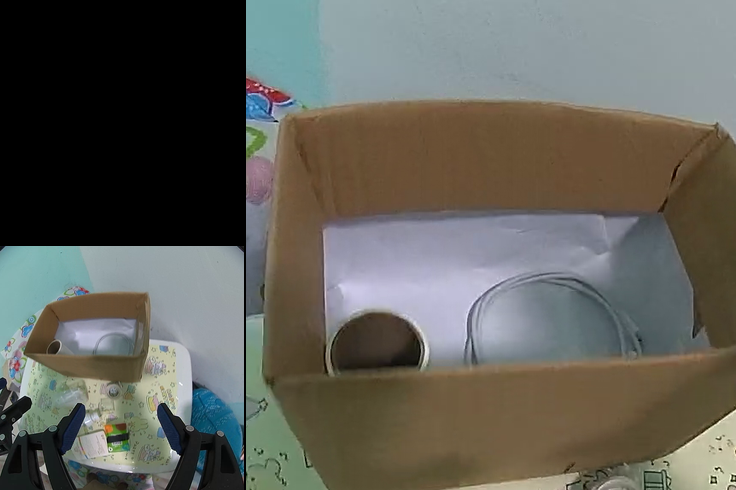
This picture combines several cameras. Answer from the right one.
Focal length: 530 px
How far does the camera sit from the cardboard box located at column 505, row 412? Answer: About 0.201 m.
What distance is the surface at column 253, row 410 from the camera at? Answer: About 0.296 m.
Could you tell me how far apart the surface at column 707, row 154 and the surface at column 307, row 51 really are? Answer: About 0.400 m.
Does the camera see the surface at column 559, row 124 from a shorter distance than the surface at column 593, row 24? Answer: Yes.
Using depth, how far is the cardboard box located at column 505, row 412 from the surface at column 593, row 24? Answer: About 0.379 m.
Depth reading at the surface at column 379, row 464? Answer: About 0.229 m.
